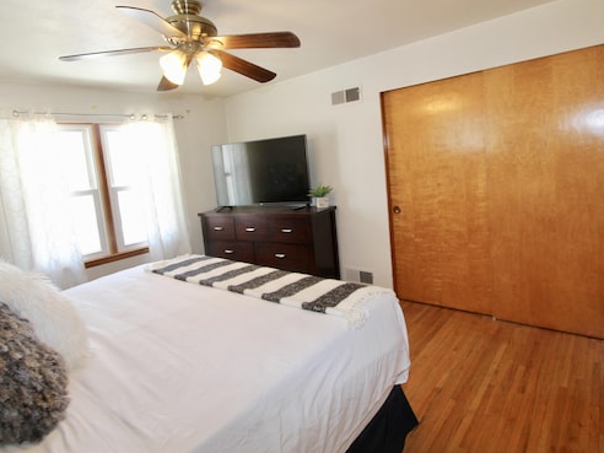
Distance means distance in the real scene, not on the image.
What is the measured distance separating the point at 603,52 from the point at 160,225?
383 centimetres

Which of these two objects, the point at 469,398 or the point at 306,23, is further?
the point at 306,23

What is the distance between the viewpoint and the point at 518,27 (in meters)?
2.58

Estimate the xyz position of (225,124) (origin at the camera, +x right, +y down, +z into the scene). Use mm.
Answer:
(-951, -1259, 4567)

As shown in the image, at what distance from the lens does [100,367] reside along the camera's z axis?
131cm

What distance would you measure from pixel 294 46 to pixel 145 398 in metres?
1.59

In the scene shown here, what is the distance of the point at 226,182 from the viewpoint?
411 cm

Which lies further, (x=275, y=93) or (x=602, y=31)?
(x=275, y=93)

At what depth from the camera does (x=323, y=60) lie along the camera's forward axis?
328 cm

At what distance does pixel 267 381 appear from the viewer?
1.13m

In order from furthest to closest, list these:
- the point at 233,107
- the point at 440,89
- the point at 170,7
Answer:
the point at 233,107, the point at 440,89, the point at 170,7

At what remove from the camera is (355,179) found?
3567 mm

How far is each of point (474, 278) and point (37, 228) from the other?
11.8 feet

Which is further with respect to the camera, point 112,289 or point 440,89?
point 440,89

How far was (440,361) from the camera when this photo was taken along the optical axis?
2.44m

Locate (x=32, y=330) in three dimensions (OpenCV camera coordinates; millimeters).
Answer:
(-863, 334, 1167)

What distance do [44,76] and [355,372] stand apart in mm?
3279

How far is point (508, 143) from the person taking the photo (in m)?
2.72

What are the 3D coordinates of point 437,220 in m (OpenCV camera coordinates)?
(1.16, -0.05, 3.18)

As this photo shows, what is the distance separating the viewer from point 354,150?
3.51 metres

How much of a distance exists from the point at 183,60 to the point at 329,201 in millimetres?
2164

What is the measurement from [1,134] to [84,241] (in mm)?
1081

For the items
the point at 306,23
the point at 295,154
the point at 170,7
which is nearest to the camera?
the point at 170,7
